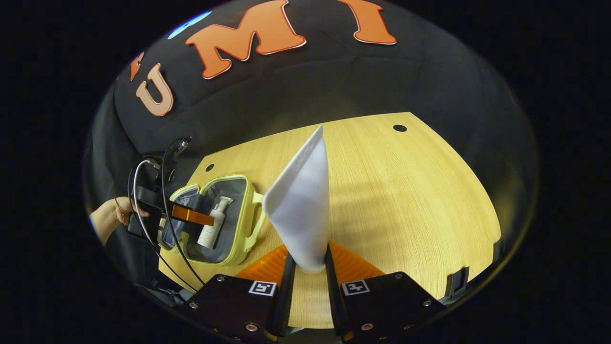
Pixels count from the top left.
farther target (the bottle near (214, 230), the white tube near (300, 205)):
The bottle
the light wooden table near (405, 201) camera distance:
30.3 centimetres
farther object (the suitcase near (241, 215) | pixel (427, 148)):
Pixel (427, 148)
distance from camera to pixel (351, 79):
42.0 centimetres
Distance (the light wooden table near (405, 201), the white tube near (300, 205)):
33.1 centimetres
